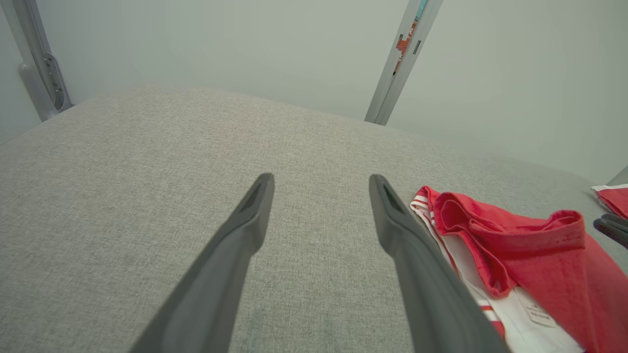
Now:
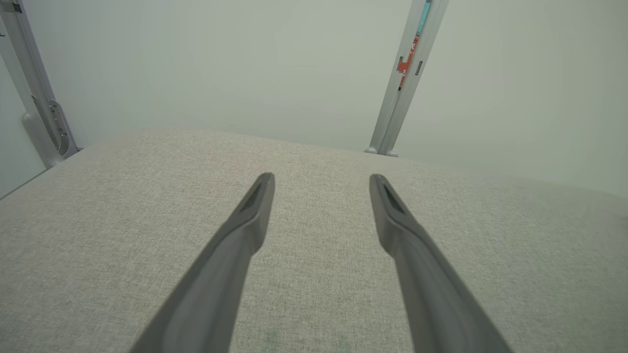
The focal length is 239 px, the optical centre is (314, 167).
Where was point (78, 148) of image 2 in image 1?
[72, 104]
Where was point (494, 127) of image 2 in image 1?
[480, 110]
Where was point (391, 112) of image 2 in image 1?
[387, 88]
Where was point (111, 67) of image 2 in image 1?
[112, 22]
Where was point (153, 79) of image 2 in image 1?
[155, 37]
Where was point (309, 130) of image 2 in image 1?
[308, 100]
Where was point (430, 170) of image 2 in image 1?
[420, 138]
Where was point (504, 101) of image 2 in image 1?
[492, 86]
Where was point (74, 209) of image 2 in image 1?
[102, 139]
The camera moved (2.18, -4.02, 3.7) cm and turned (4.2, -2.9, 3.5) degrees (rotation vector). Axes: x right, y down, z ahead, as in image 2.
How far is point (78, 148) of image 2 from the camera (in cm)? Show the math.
In image 1: (72, 104)
Lens distortion: too large to triangulate
Depth ≈ 78.7 cm
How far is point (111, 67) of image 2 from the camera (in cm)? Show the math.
In image 1: (112, 22)
Lens distortion: too large to triangulate
Depth ≈ 64.5 cm
